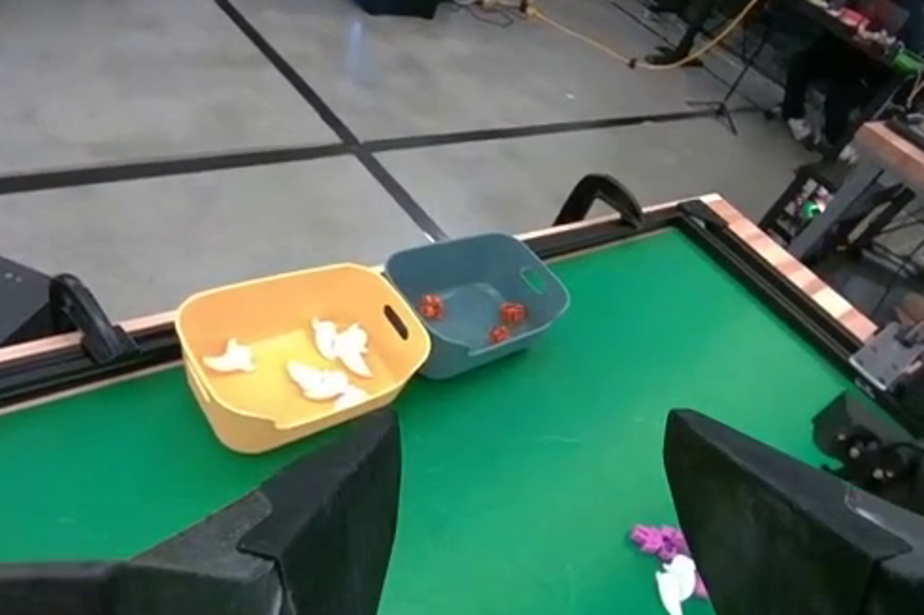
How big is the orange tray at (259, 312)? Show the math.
Actual span ≈ 15.1 cm
Edge pixels: (192, 385), (412, 312)
Span in the image = sqrt((412 - 192)^2 + (385 - 312)^2) = 232 px
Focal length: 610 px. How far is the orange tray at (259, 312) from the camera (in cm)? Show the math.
Depth = focal length * actual span / span in the image = 610 * 15.1 / 232 = 39.7 cm
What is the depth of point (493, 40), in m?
3.154
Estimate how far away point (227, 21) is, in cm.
227.4
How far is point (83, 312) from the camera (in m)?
0.374
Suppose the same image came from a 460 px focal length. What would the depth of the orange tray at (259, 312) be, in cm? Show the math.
Depth = focal length * actual span / span in the image = 460 * 15.1 / 232 = 29.9 cm
